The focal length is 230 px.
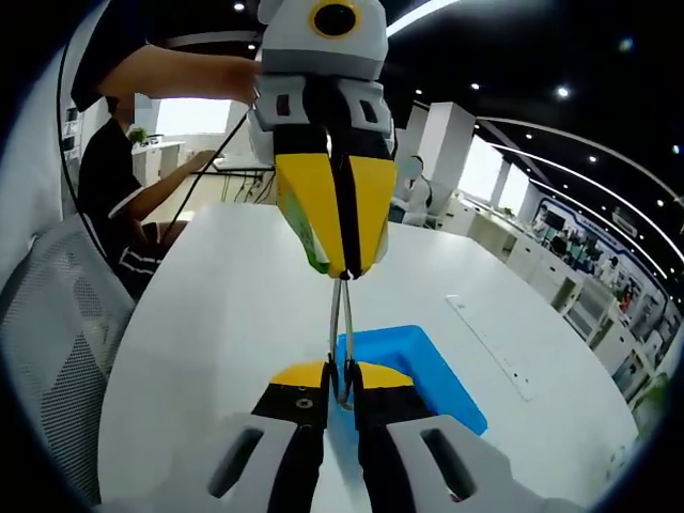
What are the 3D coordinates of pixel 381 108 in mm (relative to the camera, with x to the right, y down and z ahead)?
(22, -89, 108)

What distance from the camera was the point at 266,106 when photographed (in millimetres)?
90

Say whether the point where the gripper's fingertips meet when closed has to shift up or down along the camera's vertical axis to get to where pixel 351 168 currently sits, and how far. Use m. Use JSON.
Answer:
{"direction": "up", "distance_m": 0.101}

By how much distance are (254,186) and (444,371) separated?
3.608 metres

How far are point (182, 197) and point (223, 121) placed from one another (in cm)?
185.8

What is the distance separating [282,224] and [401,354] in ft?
1.444

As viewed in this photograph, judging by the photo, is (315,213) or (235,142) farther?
(235,142)

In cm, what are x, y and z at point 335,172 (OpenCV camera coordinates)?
(-0.3, -3.7, 9.0)

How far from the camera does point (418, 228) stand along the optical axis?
0.894 metres

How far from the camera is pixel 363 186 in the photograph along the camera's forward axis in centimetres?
8.6

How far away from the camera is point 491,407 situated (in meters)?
0.223

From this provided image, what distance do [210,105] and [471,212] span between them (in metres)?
4.808

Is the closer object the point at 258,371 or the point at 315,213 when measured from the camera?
the point at 315,213

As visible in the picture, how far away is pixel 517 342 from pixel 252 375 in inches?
20.18

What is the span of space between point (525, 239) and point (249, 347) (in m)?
2.909

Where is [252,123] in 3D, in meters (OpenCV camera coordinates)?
(-0.044, -0.067, 0.089)

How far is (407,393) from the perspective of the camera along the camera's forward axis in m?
0.074

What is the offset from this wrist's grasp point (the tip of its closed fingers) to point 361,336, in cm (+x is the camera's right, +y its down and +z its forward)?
(1.7, 2.1, 11.7)

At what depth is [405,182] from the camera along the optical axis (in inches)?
89.42

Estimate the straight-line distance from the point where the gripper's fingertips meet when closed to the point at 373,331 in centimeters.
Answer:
12.9

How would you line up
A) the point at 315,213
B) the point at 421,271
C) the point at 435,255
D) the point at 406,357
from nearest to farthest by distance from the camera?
the point at 315,213 → the point at 406,357 → the point at 421,271 → the point at 435,255

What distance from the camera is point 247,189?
319.9 cm

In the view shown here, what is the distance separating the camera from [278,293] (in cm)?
34.6

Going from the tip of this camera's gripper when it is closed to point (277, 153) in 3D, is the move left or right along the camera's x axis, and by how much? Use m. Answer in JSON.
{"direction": "left", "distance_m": 0.031}

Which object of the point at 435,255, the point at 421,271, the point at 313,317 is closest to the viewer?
the point at 313,317

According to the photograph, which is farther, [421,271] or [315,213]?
[421,271]

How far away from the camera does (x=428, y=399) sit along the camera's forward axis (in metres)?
0.230
